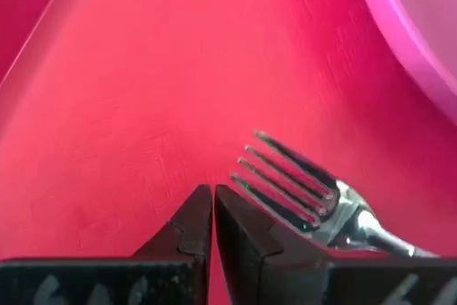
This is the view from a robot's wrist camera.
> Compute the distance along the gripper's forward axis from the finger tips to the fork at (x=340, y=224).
Estimated 1.2cm.
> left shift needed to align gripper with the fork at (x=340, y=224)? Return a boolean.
False
